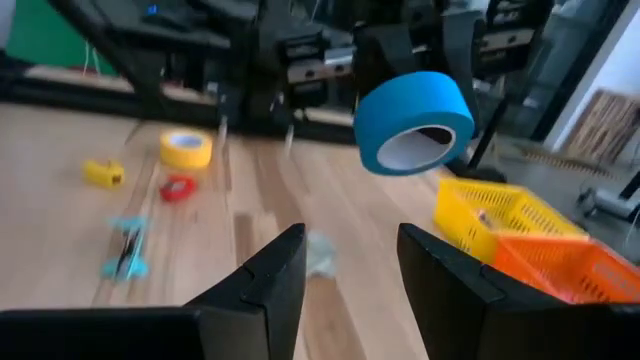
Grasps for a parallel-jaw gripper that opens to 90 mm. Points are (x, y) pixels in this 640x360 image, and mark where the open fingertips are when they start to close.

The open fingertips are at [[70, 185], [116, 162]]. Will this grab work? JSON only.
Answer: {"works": true}

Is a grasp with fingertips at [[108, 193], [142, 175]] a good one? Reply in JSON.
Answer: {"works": false, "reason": "slips"}

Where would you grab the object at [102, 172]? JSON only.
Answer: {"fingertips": [[82, 170], [127, 184]]}

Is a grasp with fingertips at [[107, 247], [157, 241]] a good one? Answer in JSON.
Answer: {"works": true}

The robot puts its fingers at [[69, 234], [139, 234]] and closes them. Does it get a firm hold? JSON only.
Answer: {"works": false, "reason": "finger_hits_object"}

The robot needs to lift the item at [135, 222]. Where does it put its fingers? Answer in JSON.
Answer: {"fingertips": [[99, 254], [164, 240]]}

